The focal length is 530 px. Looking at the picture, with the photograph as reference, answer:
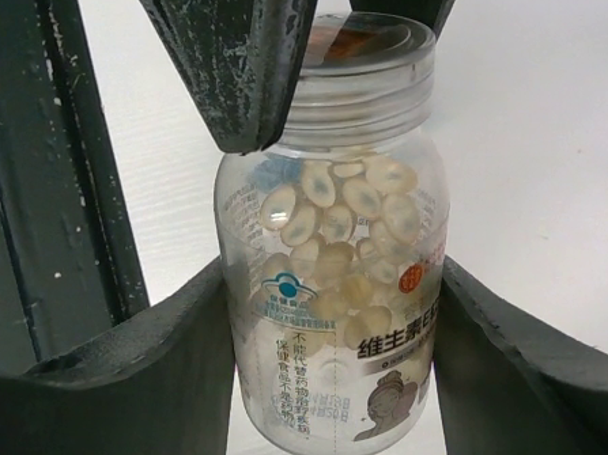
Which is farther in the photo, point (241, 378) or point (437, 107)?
point (437, 107)

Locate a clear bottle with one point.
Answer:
(333, 323)

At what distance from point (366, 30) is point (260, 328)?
0.06 m

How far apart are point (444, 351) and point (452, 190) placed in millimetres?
306

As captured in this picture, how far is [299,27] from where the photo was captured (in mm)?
75

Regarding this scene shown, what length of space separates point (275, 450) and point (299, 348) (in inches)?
13.74

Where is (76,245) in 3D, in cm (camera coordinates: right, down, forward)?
(-17.0, 1.3, 41.0)

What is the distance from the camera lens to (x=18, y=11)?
0.40 meters

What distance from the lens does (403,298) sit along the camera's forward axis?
0.355ft

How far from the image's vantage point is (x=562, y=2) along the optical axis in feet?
1.31

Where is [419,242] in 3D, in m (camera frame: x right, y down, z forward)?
(0.024, 0.003, 0.108)

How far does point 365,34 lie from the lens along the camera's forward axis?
3.92 inches

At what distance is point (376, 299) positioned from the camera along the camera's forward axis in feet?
0.34

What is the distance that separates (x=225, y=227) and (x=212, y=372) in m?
0.03

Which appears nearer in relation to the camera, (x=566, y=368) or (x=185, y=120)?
(x=566, y=368)

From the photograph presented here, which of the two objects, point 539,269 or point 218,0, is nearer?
point 218,0

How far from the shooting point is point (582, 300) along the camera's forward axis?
0.42 meters

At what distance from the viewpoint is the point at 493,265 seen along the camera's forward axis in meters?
0.41
